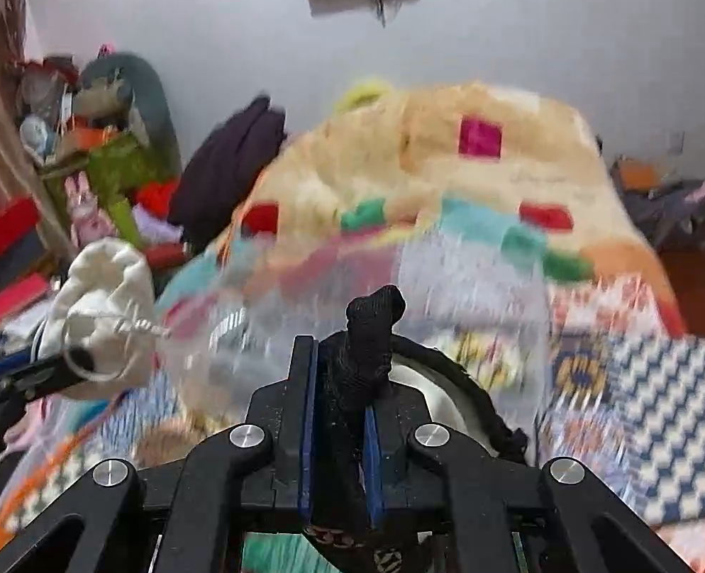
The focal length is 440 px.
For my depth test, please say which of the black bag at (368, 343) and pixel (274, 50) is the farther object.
Probably pixel (274, 50).
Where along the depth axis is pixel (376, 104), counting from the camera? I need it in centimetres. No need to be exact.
Around 89cm.
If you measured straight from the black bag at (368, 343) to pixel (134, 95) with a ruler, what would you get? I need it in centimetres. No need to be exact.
Straight line: 195cm.
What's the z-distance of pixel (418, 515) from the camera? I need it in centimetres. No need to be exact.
Roughly 7cm.
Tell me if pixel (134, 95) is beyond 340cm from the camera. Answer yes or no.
no
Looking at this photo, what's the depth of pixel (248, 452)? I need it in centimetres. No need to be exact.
It's about 7cm away.
